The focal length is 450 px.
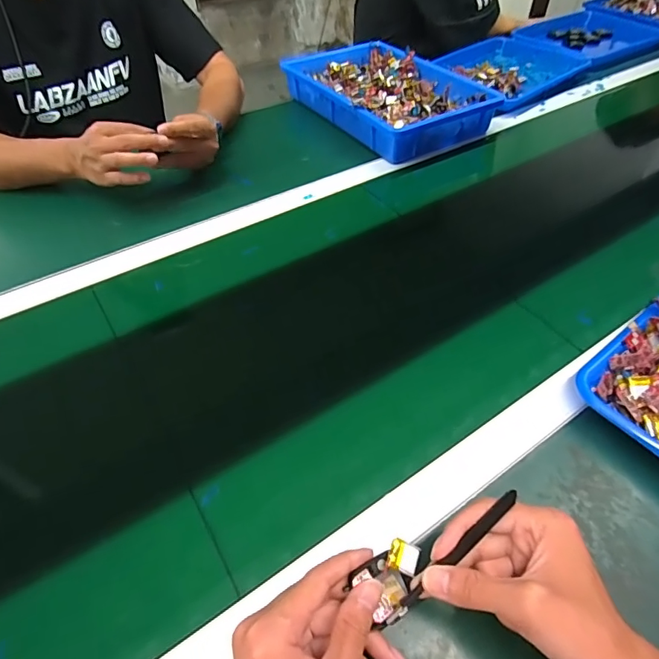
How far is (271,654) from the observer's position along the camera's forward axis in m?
0.241

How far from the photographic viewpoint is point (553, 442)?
405 mm

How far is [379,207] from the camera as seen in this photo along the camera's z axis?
2.085 feet

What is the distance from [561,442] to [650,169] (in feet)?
4.839

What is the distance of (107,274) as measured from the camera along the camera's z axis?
21.91 inches

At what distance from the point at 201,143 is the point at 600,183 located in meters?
1.481

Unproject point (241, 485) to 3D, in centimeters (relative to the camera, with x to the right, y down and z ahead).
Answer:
(-7.6, 13.5, 38.5)

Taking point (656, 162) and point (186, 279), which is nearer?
point (186, 279)

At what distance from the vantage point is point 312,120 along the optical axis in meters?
0.811

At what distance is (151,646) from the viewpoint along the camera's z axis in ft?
1.019

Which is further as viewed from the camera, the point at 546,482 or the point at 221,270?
the point at 221,270

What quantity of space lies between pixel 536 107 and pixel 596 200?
0.938 m

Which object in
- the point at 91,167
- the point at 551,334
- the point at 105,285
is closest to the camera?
the point at 551,334

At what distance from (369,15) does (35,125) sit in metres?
0.857

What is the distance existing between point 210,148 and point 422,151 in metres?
0.337

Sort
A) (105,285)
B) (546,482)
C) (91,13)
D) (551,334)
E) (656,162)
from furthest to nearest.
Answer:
1. (656,162)
2. (91,13)
3. (105,285)
4. (551,334)
5. (546,482)

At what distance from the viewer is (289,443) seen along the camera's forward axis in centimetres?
41.3

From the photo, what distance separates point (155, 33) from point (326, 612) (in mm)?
964

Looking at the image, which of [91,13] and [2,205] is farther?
[91,13]

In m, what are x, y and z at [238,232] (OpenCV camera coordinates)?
(-0.119, -0.128, 0.586)

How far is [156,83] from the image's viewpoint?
873 mm

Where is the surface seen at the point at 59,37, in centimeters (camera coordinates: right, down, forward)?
(-44.4, -48.0, 73.3)

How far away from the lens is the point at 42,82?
2.452 feet
